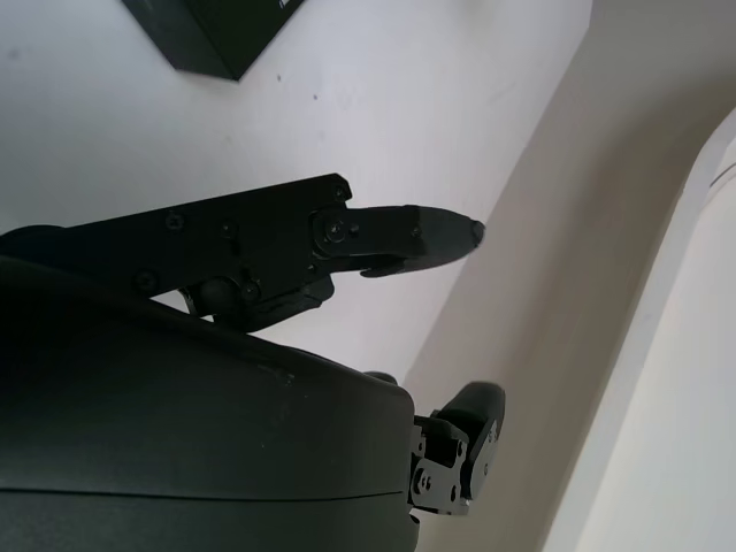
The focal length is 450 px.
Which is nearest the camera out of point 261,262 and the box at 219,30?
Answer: The nearer one is point 261,262.
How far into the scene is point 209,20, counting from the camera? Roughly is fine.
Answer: Approximately 17 cm.
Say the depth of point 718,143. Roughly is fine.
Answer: Estimated at 55 cm.
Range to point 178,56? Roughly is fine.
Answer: The depth is 19 cm.
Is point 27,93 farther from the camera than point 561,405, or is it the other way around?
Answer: Point 561,405 is more distant.
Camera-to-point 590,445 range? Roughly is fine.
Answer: I'd say 49 cm.
